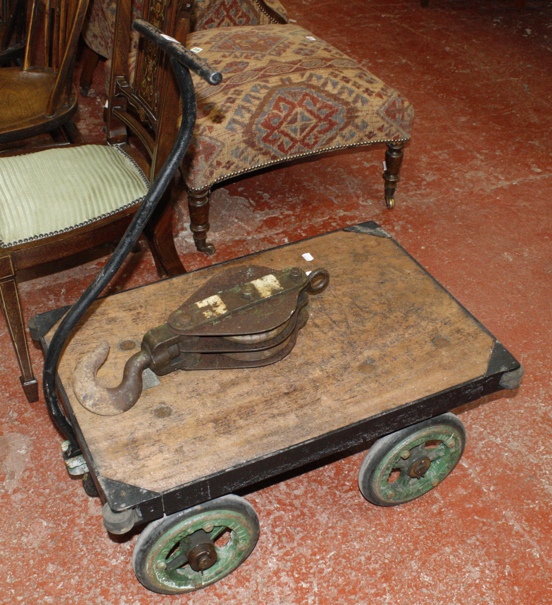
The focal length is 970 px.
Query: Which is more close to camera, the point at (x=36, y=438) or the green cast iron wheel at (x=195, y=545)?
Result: The green cast iron wheel at (x=195, y=545)
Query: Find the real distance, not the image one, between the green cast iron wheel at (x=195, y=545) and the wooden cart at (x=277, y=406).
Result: About 0.29 metres
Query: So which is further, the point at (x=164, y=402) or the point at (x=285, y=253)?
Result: The point at (x=285, y=253)
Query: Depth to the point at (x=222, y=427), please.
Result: About 1.71 metres
